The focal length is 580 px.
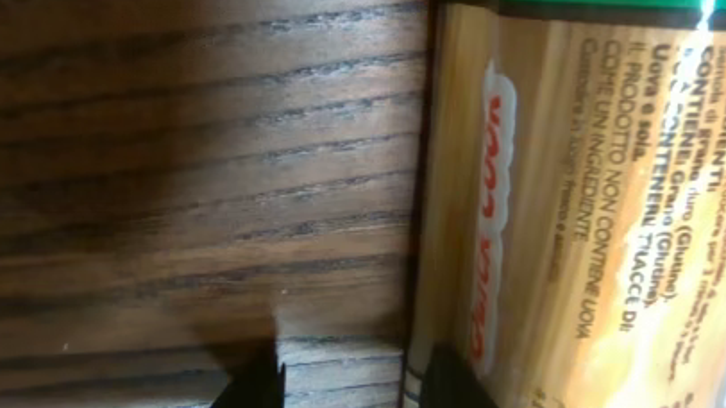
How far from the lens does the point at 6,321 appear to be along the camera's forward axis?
0.08m

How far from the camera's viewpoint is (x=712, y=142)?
0.224ft

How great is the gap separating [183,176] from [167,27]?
0.067 ft

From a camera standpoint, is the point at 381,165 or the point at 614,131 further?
the point at 381,165

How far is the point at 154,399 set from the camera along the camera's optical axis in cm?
9.2

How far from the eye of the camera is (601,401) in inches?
3.18

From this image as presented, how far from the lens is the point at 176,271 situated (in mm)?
85

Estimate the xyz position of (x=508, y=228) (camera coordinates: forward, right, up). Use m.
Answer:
(0.076, 0.019, -0.003)

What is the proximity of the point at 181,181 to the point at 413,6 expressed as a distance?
0.04 metres

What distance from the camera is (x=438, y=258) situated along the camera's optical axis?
88 mm

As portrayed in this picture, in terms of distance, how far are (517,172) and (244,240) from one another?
1.60 inches

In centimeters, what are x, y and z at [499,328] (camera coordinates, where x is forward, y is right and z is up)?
(8.1, 1.9, -1.7)

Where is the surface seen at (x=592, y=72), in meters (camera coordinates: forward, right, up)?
(0.065, 0.026, 0.015)

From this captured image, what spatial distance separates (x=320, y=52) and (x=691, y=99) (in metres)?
0.05

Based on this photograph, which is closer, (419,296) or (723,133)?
(723,133)

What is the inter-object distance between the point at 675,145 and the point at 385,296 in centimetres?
5.0

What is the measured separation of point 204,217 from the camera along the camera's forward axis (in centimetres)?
8.4

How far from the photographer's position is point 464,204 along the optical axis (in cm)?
8.1

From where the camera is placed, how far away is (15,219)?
0.08 meters

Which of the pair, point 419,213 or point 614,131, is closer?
point 614,131

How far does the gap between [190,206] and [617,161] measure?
5.6 centimetres
